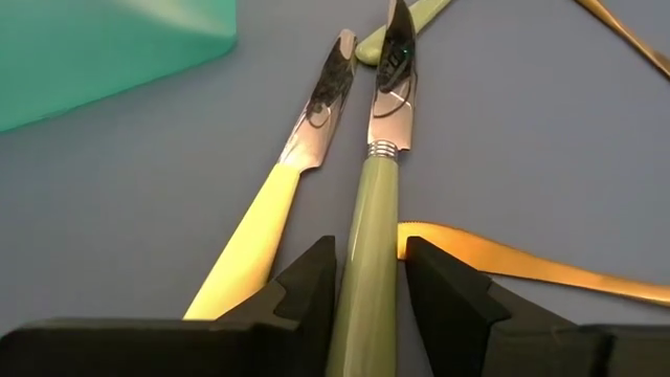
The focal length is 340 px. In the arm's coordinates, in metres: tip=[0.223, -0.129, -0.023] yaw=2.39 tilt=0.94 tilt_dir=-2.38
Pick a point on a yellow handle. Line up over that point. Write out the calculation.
Yellow handle: at (238, 275)
Where the gripper would land: (369, 251)
Error right in the image: about -0.037 m
Error up in the image: about -0.013 m
Image right, in the arm's axes = (cos(yaw), sin(yaw)) = (cos(2.39), sin(2.39)) = (-0.731, 0.683)
Image up, in the arm's axes = (-sin(yaw), cos(yaw)) = (-0.683, -0.731)
Move = error right * image right + error up * image up = -0.037 * (-0.731, 0.683) + (-0.013) * (-0.683, -0.731) = (0.036, -0.016) m
New position = tip + move = (0.223, -0.129) + (0.036, -0.016) = (0.259, -0.145) m
Length of the move = sqrt(0.036^2 + (-0.016)^2) = 0.039 m
Already lined up (within 0.02 m)? 0.039 >= 0.02, so no
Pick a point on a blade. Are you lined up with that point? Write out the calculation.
Blade: at (308, 142)
Where the gripper would land: (369, 251)
Error right in the image: about -0.021 m
Error up in the image: about 0.035 m
Image right, in the arm's axes = (cos(yaw), sin(yaw)) = (cos(2.39), sin(2.39)) = (-0.731, 0.683)
Image up, in the arm's axes = (-sin(yaw), cos(yaw)) = (-0.683, -0.731)
Move = error right * image right + error up * image up = -0.021 * (-0.731, 0.683) + 0.035 * (-0.683, -0.731) = (-0.009, -0.040) m
New position = tip + move = (0.223, -0.129) + (-0.009, -0.040) = (0.214, -0.169) m
Length of the move = sqrt((-0.009)^2 + (-0.040)^2) = 0.041 m
Lined up (within 0.02 m)? 0.041 >= 0.02, so no
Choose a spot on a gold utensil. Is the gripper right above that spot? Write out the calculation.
Gold utensil: at (492, 257)
Where the gripper would land: (369, 251)
Error right in the image: about 0.036 m
Error up in the image: about -0.005 m
Image right, in the arm's axes = (cos(yaw), sin(yaw)) = (cos(2.39), sin(2.39)) = (-0.731, 0.683)
Image up, in the arm's axes = (-sin(yaw), cos(yaw)) = (-0.683, -0.731)
Move = error right * image right + error up * image up = 0.036 * (-0.731, 0.683) + (-0.005) * (-0.683, -0.731) = (-0.023, 0.028) m
New position = tip + move = (0.223, -0.129) + (-0.023, 0.028) = (0.200, -0.101) m
Length of the move = sqrt((-0.023)^2 + 0.028^2) = 0.036 m
Lined up (within 0.02 m)? 0.036 >= 0.02, so no
